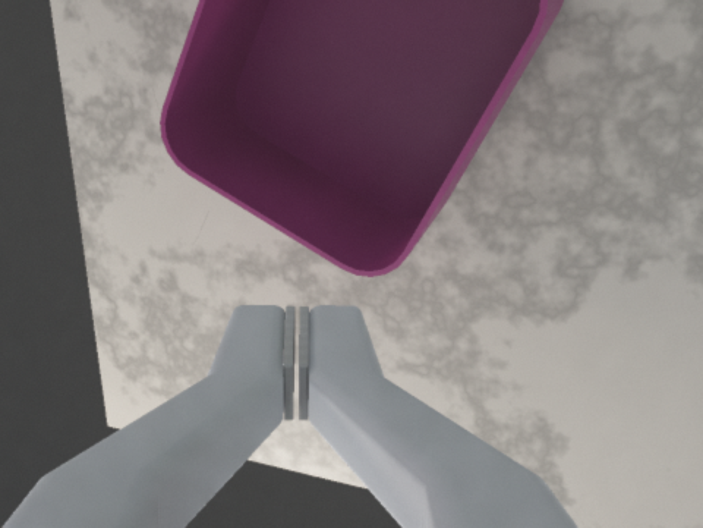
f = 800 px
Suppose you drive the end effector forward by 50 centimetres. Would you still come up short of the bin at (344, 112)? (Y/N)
N
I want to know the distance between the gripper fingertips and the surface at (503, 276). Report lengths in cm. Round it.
28 centimetres in a straight line.
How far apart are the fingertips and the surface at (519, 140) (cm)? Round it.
Roughly 26 centimetres.
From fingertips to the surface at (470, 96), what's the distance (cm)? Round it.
26 centimetres.
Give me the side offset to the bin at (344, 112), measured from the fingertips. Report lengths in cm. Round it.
Something like 2 centimetres to the right.
